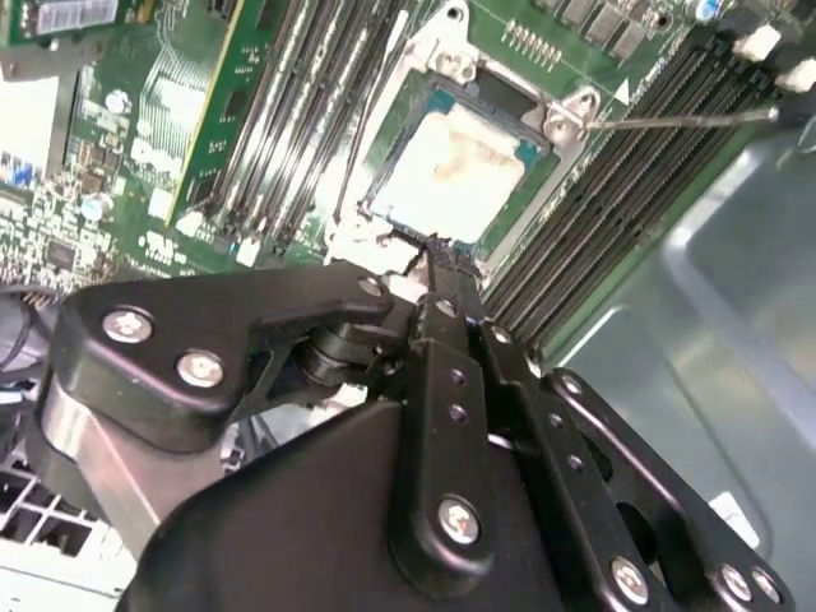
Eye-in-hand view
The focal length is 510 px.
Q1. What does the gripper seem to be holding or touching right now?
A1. Apparently the edge of the processor

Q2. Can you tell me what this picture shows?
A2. A black robotic gripper reaches down to a processor in an open socket on a green circuit board, with memory slots on both sides and a metal panel at the right.

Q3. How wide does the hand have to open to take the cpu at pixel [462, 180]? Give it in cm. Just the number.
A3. 4.3

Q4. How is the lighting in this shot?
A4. Bright, with some overexposed highlights

